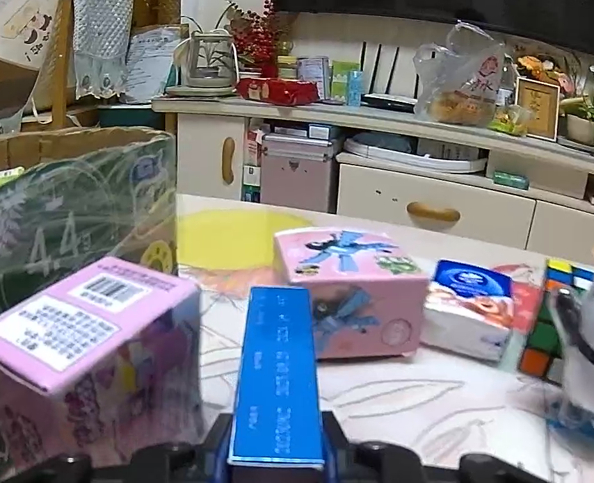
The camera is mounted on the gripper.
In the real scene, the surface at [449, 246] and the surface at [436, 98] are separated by 0.843 metres, point to point.
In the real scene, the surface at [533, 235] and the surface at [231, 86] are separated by 0.907 metres, point to point.
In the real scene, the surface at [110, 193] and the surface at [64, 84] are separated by 1.311 metres, point to point.
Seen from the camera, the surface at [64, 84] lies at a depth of 1.257 metres.
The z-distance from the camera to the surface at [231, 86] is 1.326 metres.
